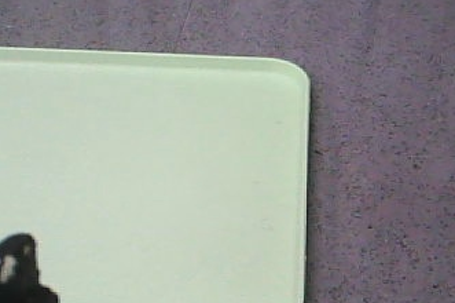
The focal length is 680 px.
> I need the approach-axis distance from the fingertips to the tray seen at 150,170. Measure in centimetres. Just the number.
30
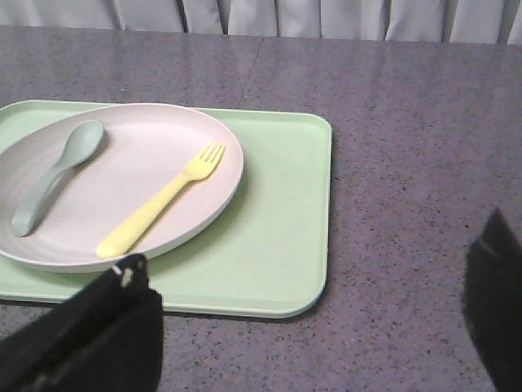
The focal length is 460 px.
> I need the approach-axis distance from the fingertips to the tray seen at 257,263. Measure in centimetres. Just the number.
22
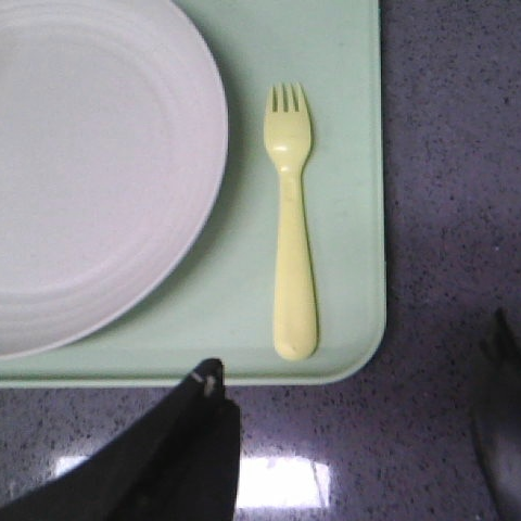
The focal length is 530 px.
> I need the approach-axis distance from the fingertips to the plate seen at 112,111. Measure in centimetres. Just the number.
22
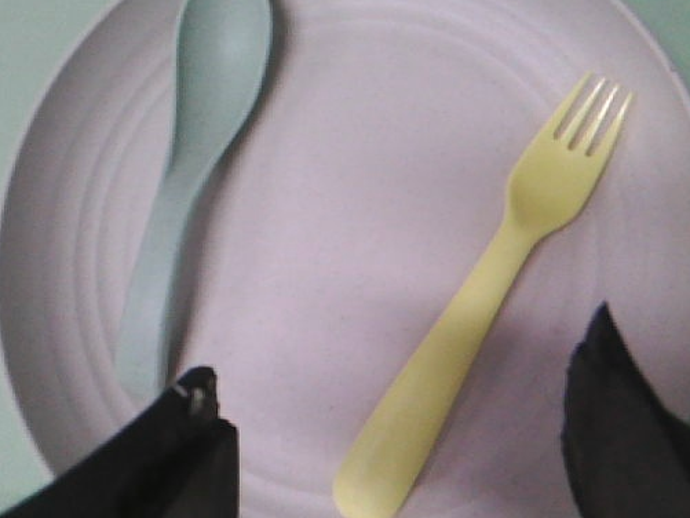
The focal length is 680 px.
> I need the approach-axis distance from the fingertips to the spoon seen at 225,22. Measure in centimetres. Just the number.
15
